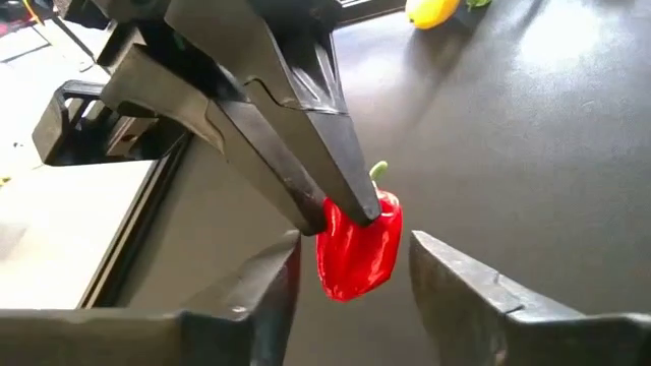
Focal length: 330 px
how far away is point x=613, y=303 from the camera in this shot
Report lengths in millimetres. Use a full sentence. From the lens, point x=613, y=303 is about 183mm away.
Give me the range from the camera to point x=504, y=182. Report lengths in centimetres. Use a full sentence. Seen from the camera, point x=504, y=182 lies at a depth of 24.8cm.
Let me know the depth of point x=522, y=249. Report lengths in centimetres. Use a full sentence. Measured from the camera, point x=522, y=249 is 21.6cm away.
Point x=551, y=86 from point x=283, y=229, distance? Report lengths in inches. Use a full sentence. Between point x=551, y=86 and point x=283, y=229, the distance is 10.5in.
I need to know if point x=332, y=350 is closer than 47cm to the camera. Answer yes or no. Yes.
